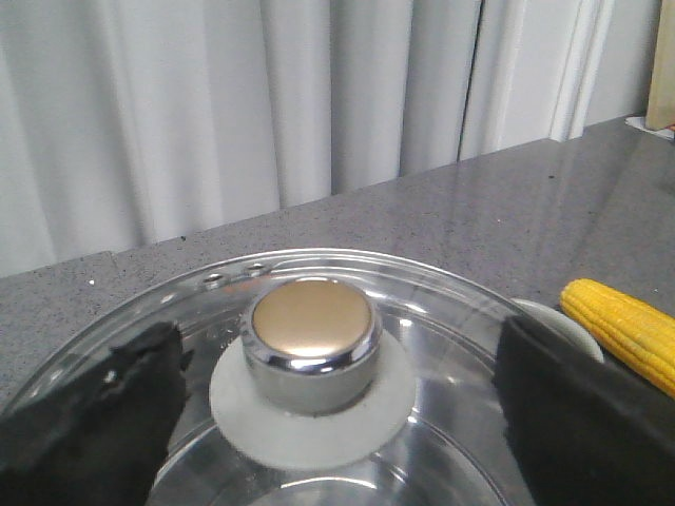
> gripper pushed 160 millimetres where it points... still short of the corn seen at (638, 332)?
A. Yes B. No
A
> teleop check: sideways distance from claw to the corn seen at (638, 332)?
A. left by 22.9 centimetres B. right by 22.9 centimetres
B
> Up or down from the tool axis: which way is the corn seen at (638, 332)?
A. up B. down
B
